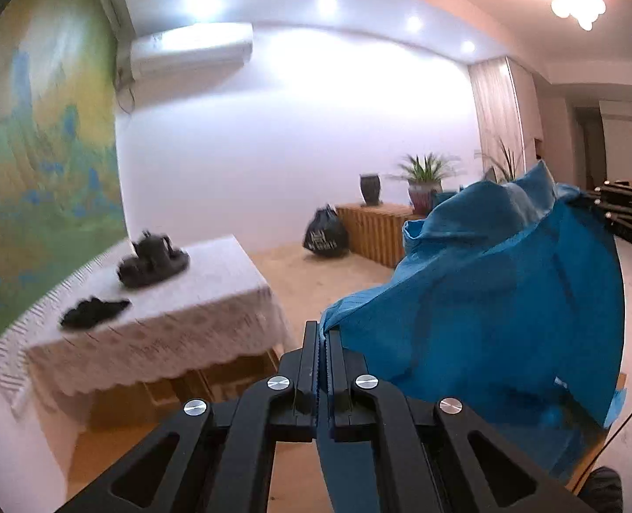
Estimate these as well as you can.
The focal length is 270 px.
Q1. How far is pixel (473, 140) from me, looking through this camera, in meters? Tell me briefly.
A1. Roughly 2.58 metres from the viewpoint.

Q2. How far does the camera sit from the cloth-covered table located at (174, 324), in meters? Tell me briefly.
A2. Roughly 0.51 metres.

Q3. What distance is there between the cloth-covered table located at (174, 324) and pixel (306, 60), in meters? Tell me briefly.
A3. About 2.06 metres, straight-line.

Q4. Not the pixel distance, the real one: how far is pixel (443, 418) from pixel (370, 274), in meters? Tell me briefly.
A4. The distance is about 1.25 metres.

